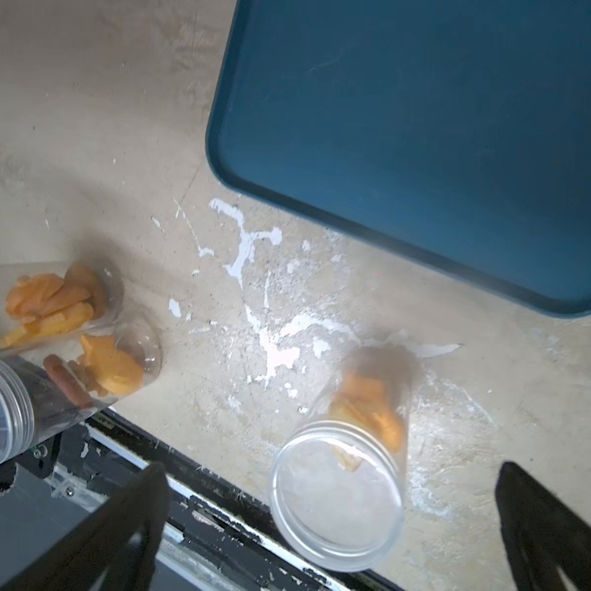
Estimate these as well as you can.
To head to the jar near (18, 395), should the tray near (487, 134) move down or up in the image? down
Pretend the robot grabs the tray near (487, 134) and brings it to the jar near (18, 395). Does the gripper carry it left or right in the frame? left
